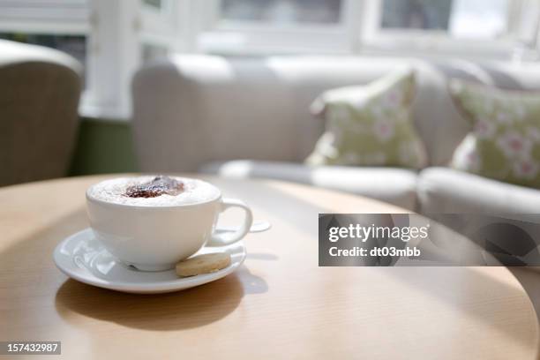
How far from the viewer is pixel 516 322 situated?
1.67 feet

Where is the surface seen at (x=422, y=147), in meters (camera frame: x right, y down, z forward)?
(0.65, -0.14, 2.05)

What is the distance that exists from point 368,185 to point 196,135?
0.71 m

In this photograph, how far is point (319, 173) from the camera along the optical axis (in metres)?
1.69

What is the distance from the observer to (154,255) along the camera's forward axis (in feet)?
1.75

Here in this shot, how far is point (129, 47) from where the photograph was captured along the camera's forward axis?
7.13 ft

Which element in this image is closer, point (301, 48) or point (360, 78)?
point (360, 78)

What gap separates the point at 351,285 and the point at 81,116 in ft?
6.25

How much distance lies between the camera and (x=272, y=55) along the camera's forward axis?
2789mm

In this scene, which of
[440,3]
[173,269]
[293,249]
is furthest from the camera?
[440,3]

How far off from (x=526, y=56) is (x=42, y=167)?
2.39m

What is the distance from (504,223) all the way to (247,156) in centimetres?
129

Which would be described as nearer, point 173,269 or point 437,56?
point 173,269

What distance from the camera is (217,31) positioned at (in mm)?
2801

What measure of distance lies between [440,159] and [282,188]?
4.06ft

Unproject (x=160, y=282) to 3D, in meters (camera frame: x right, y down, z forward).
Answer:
(-0.12, 0.11, 0.51)

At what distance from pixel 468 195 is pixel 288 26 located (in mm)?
1646

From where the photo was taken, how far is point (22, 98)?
1648mm

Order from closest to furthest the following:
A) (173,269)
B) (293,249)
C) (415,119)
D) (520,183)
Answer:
(173,269), (293,249), (520,183), (415,119)

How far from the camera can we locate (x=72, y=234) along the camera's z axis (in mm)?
704

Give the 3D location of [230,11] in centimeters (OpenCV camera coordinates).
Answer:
(-23, -98, 281)

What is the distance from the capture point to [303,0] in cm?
275

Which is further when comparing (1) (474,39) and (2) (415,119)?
(1) (474,39)
